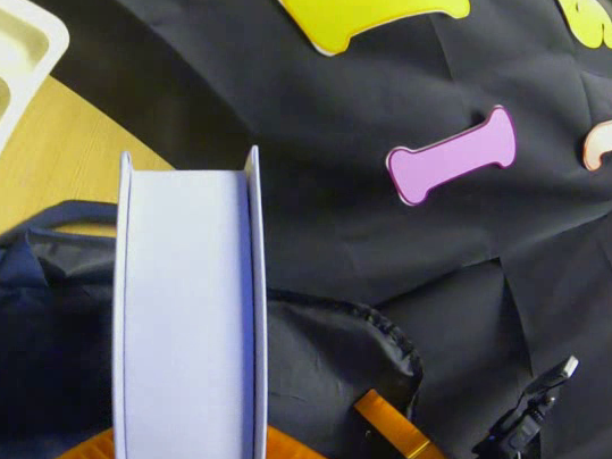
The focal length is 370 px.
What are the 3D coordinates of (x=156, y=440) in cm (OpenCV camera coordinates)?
(-3.5, 6.3, 7.3)

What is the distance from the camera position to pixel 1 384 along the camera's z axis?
0.558ft

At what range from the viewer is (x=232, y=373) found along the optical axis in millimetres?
87

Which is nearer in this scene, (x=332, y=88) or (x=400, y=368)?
(x=400, y=368)

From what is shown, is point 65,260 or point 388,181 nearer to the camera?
point 65,260

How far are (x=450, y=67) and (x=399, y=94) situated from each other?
4.40 inches

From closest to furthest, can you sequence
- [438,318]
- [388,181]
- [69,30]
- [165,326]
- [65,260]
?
[165,326] → [65,260] → [69,30] → [388,181] → [438,318]

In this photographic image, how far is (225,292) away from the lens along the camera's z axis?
95 millimetres

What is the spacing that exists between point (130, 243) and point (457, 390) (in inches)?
40.20

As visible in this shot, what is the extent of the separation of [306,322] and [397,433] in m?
0.15

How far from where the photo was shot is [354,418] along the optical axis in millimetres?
282

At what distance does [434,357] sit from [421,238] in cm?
34.7

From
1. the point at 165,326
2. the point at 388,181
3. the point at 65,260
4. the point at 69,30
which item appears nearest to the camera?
the point at 165,326

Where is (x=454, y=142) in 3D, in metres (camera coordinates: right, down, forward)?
(0.273, -0.175, 0.586)

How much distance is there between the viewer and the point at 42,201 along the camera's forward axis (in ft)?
1.02

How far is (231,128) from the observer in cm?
54.5

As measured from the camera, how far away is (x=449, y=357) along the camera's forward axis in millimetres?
828

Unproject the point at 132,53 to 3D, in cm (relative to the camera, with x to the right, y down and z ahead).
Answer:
(-20.7, -28.2, 39.6)

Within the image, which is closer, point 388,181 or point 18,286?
point 18,286

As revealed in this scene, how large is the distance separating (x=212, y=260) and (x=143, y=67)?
18.12 inches

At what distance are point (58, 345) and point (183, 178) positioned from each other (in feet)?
0.81

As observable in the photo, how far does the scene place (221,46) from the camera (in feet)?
1.39

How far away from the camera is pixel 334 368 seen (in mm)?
288
